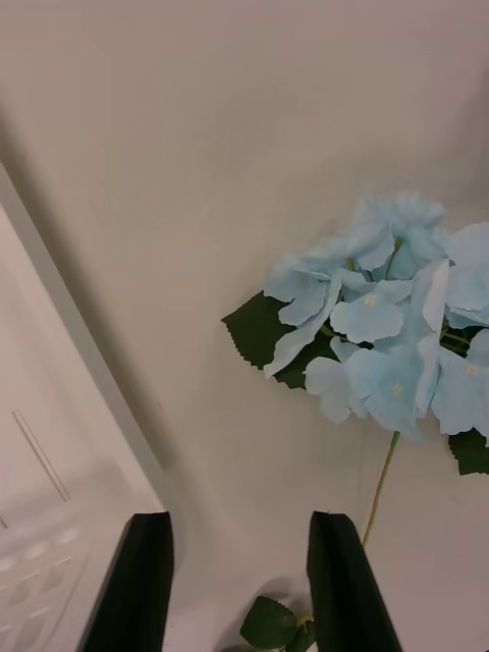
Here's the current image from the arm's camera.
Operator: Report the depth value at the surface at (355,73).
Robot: Approximately 0.261 metres.
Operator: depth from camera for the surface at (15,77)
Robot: Approximately 0.253 metres.
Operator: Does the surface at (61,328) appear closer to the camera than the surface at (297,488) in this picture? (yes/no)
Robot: Yes.
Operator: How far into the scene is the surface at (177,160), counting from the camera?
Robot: Approximately 0.264 metres.
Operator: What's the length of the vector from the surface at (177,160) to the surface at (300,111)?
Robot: Approximately 0.087 metres.
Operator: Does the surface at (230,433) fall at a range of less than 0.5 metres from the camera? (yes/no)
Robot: Yes.
